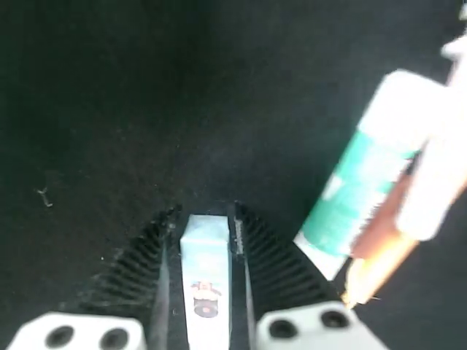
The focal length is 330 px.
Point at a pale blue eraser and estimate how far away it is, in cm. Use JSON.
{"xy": [206, 269], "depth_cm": 11.4}
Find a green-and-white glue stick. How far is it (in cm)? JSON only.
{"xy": [395, 127], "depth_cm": 11.3}
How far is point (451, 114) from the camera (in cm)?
11.1
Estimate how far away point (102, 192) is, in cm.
13.9
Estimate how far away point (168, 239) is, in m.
0.11
